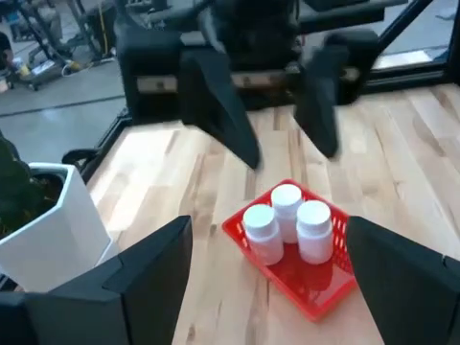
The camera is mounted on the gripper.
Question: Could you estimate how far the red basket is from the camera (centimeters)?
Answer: 36.3

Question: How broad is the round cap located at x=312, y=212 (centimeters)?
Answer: 3.6

